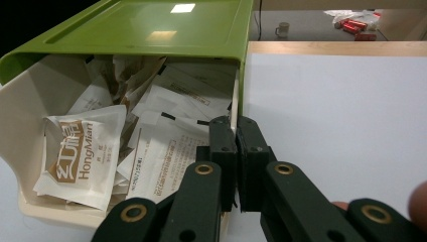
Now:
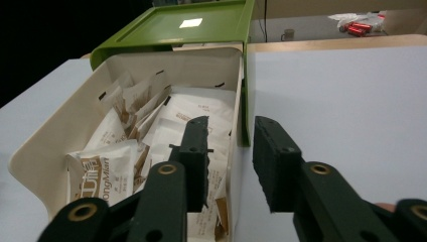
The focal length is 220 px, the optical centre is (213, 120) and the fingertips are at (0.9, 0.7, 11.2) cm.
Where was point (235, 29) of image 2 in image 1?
[229, 31]
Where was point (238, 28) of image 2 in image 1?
[233, 31]
